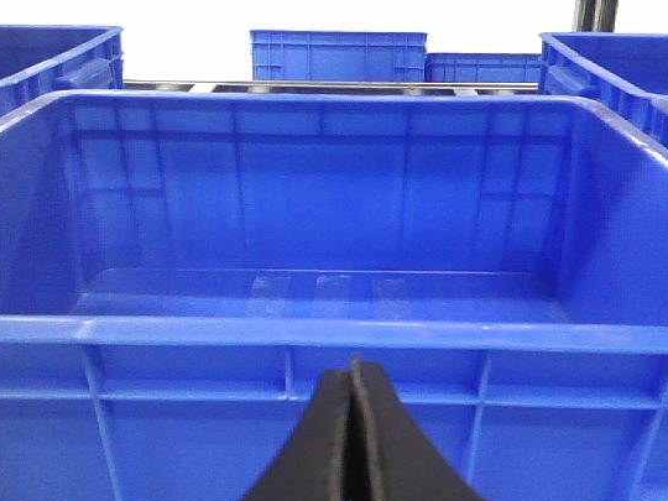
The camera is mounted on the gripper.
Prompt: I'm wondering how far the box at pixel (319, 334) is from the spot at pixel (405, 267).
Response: 33.3 centimeters

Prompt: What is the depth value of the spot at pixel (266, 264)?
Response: 53.0 centimeters

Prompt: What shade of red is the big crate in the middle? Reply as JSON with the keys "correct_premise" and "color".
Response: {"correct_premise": false, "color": "blue"}

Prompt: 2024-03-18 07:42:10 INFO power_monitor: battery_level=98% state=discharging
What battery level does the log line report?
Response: The log line reports a battery level of 98%.

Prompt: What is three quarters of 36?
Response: Twenty-seven

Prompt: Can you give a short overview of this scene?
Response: An open plastic crate fills most of the view, and nothing is lying inside it. More crates of a similar look stand to the sides and behind it against a bright white background. A dark, pointed gripper part reaches in from the bottom edge.

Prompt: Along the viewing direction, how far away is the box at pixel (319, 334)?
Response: 20.1 centimeters

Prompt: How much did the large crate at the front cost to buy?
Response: The photo can't tell me what the crate cost.

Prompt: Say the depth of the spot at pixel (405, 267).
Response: 52.7 centimeters

